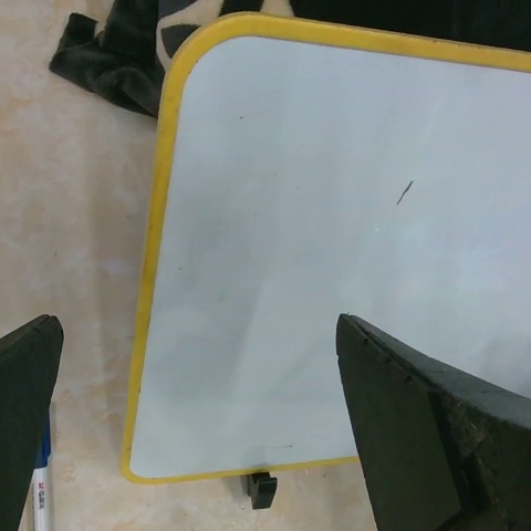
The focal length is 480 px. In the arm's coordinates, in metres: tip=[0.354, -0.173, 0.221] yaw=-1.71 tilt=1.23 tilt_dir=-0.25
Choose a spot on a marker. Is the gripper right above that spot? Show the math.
Marker: at (43, 492)
Where the gripper would land: (140, 364)
Gap right in the picture ~ -0.036 m
Gap up in the picture ~ -0.068 m
Picture right, in the arm's axes = (cos(yaw), sin(yaw)) = (cos(-1.71), sin(-1.71)) = (-0.139, -0.990)
Picture up, in the arm's axes = (-sin(yaw), cos(yaw)) = (0.990, -0.139)
Move = gap right * picture right + gap up * picture up = -0.036 * (-0.139, -0.990) + (-0.068) * (0.990, -0.139) = (-0.062, 0.045) m
Goal = tip + move = (0.354, -0.173) + (-0.062, 0.045) = (0.292, -0.128) m
Distance to move = sqrt((-0.062)**2 + 0.045**2) = 0.077 m
Lined up (within 0.02 m)? 0.077 >= 0.02, so no
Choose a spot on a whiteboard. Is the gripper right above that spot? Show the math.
Whiteboard: at (415, 193)
Where the gripper would land: (140, 364)
Gap right in the picture ~ 0.097 m
Gap up in the picture ~ 0.065 m
Picture right, in the arm's axes = (cos(yaw), sin(yaw)) = (cos(-1.71), sin(-1.71)) = (-0.139, -0.990)
Picture up, in the arm's axes = (-sin(yaw), cos(yaw)) = (0.990, -0.139)
Move = gap right * picture right + gap up * picture up = 0.097 * (-0.139, -0.990) + 0.065 * (0.990, -0.139) = (0.051, -0.105) m
Goal = tip + move = (0.354, -0.173) + (0.051, -0.105) = (0.405, -0.278) m
Distance to move = sqrt(0.051**2 + (-0.105)**2) = 0.117 m
Lined up (within 0.02 m)? 0.117 >= 0.02, so no
